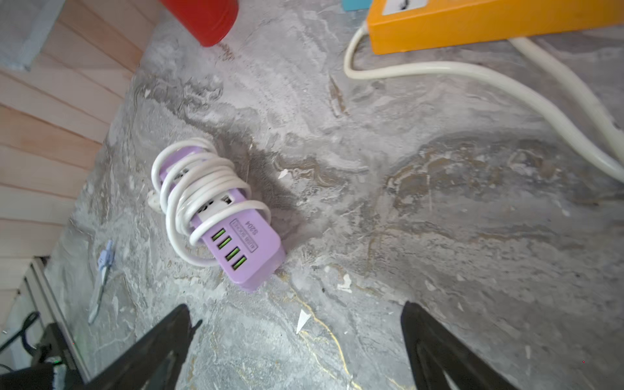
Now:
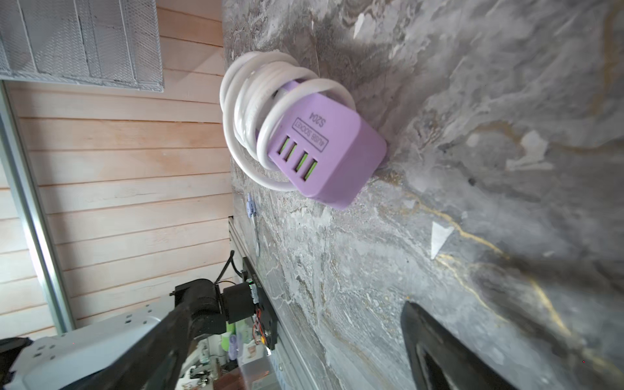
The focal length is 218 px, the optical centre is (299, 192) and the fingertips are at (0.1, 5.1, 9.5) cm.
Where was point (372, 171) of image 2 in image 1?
[274, 269]
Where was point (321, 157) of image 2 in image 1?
[251, 256]
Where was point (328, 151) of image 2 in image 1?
[257, 254]
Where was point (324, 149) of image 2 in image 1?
[254, 251]
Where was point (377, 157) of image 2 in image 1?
[279, 261]
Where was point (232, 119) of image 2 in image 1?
[180, 197]
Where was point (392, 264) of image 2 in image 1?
[270, 337]
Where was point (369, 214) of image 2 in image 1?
[261, 296]
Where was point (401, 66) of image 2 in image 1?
[302, 213]
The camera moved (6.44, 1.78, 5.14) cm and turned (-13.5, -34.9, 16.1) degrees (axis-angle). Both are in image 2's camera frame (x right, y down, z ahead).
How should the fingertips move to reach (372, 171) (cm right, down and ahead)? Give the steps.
Match in image 1: (274, 269)
Lens distortion: small
With the camera's turn undone = (274, 269) rotated by (13.5, 34.9, -16.1) degrees = (431, 205)
Shift in x = 431 - 372 = 59 px
Pixels from centre = 431 - 299 = 132 px
Depth = (focal length * move right - pixels from centre * move ahead) / shift = (218 * 6.44 - 132 * 5.14) / 59 = (1403.92 - 678.48) / 59 = 725.44 / 59 = 12.3 cm
Right of the camera = (x - centre x) * depth / focal length = (372 - 299) * 12.3 / 218 = 4.1 cm
Down from the camera = (y - centre y) * depth / focal length = (171 - 192) * 12.3 / 218 = -1.2 cm
Offset = (right, down, depth) - fingertips = (4.1, -1.2, 12.3) - (0.1, 5.1, 9.5) = (4.0, -6.3, 2.8) cm
Between the fingers? no
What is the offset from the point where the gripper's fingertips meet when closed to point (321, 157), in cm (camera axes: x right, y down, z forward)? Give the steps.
Match in image 1: (251, 256)
Lens distortion: small
With the camera's turn undone = (251, 256) rotated by (13.5, 34.9, -16.1) degrees = (401, 196)
Shift in x = 401 - 321 = 80 px
Pixels from centre = 401 - 299 = 102 px
Depth = (focal length * move right - pixels from centre * move ahead) / shift = (218 * 6.44 - 102 * 5.14) / 80 = (1403.92 - 524.28) / 80 = 879.64 / 80 = 11.0 cm
Right of the camera = (x - centre x) * depth / focal length = (321 - 299) * 11.0 / 218 = 1.1 cm
Down from the camera = (y - centre y) * depth / focal length = (157 - 192) * 11.0 / 218 = -1.8 cm
Offset = (right, down, depth) - fingertips = (1.1, -1.8, 11.0) - (0.1, 5.1, 9.5) = (1.0, -6.9, 1.5) cm
Between the fingers? no
